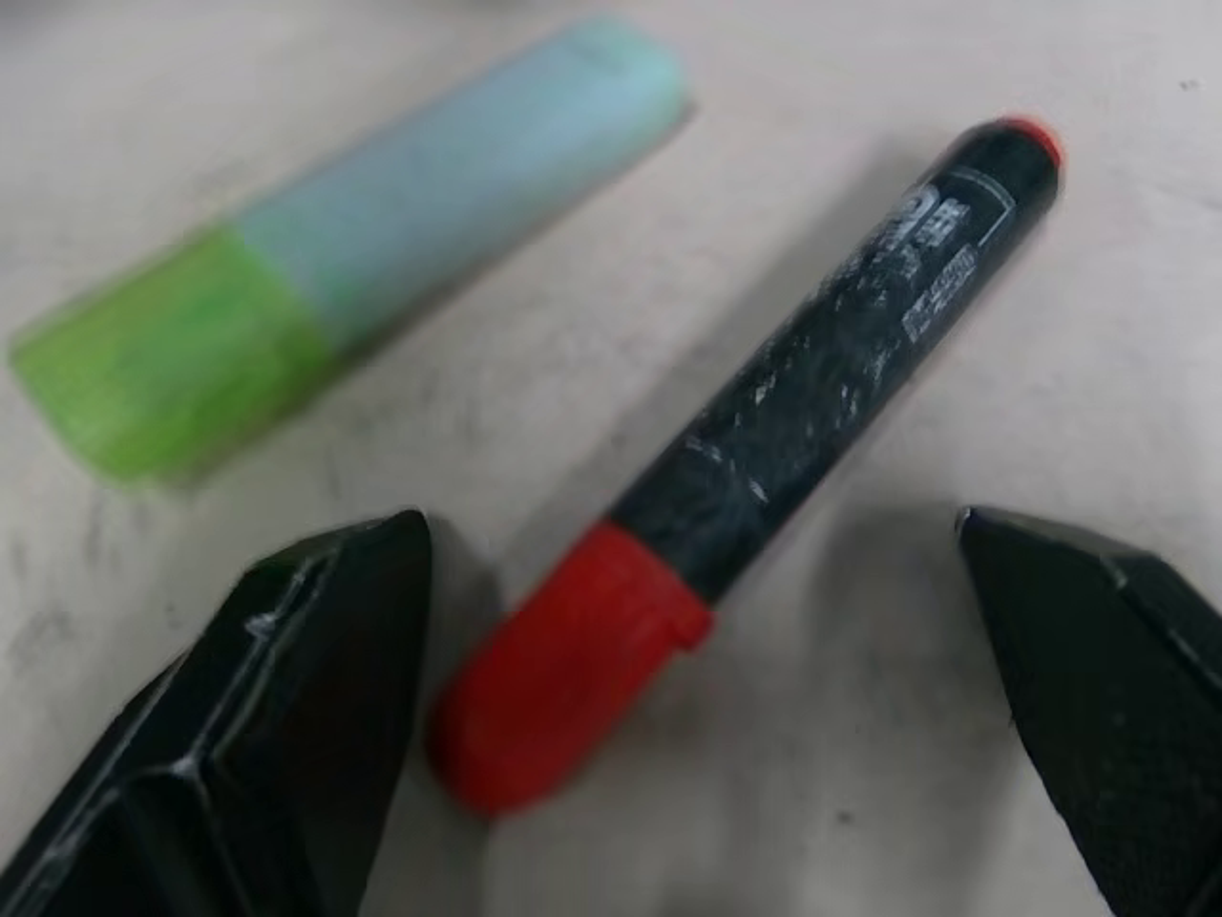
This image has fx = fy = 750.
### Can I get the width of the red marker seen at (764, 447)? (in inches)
I'd estimate 0.7 inches.

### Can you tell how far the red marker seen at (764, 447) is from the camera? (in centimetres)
It's about 8.9 centimetres away.

